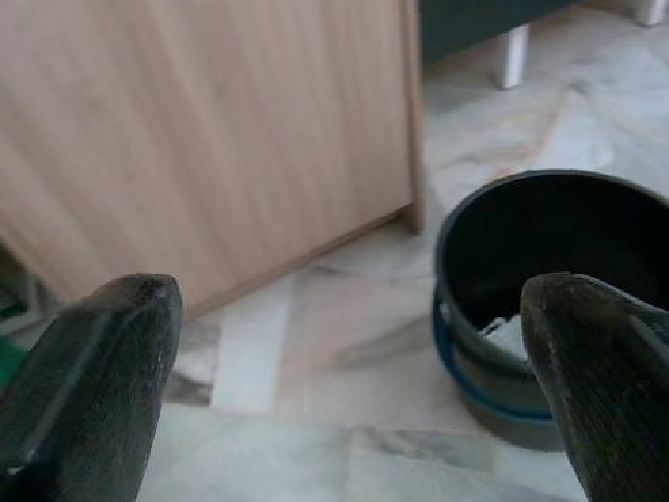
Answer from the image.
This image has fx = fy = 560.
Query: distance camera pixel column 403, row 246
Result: 101.3 centimetres.
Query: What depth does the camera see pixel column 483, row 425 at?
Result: 79.2 centimetres.
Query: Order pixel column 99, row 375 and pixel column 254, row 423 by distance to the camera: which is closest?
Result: Pixel column 99, row 375.
